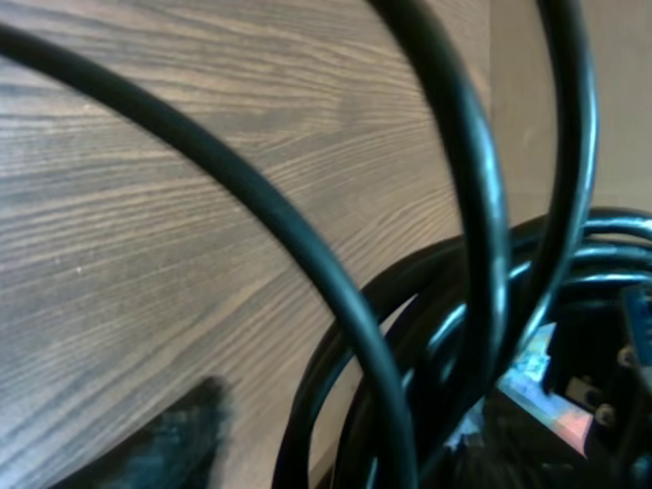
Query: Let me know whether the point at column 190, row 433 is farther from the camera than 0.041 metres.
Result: Yes.
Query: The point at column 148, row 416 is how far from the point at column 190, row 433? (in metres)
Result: Roughly 0.186 metres.
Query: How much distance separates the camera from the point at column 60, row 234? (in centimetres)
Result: Roughly 19.7 centimetres.
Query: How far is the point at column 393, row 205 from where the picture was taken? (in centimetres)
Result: Roughly 47.2 centimetres.
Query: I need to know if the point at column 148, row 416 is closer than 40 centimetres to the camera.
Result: Yes.
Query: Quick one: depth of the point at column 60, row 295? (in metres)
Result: Roughly 0.199 metres.
